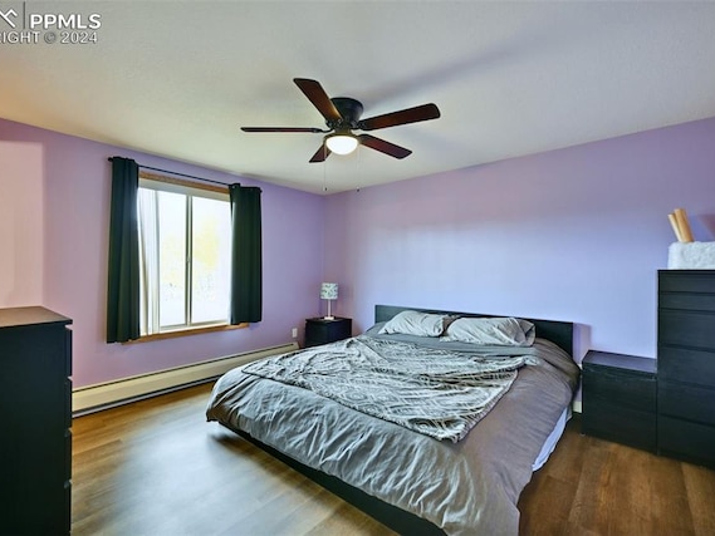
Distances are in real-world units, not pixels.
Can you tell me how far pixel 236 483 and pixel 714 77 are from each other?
12.2 feet

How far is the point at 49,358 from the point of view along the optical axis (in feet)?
4.65

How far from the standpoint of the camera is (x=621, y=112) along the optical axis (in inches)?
98.6

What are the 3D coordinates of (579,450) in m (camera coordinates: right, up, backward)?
(1.60, -1.32, -2.50)

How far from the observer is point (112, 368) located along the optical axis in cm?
307

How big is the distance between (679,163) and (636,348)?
1.51 metres

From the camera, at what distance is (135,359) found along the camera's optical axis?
10.6ft

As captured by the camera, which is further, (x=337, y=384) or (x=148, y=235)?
(x=148, y=235)

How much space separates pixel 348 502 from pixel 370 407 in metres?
0.54

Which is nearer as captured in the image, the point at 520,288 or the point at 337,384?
the point at 337,384

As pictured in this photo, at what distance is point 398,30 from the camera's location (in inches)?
63.7

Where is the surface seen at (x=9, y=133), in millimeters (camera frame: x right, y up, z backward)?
(-2733, 1054, -2543)

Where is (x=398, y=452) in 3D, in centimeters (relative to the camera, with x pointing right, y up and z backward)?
(20, -89, -163)

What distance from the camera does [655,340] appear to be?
2.81 metres

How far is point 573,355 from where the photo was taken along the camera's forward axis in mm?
3143

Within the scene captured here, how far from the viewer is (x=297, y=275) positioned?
15.6ft

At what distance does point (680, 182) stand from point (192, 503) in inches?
160

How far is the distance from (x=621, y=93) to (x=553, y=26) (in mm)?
994

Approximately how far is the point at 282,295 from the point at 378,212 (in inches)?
68.1

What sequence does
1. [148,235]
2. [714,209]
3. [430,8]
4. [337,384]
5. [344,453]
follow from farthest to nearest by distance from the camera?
[148,235] → [714,209] → [337,384] → [344,453] → [430,8]

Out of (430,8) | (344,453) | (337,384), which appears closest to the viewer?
(430,8)

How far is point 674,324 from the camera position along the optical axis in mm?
2425

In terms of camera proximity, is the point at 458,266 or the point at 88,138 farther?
the point at 458,266
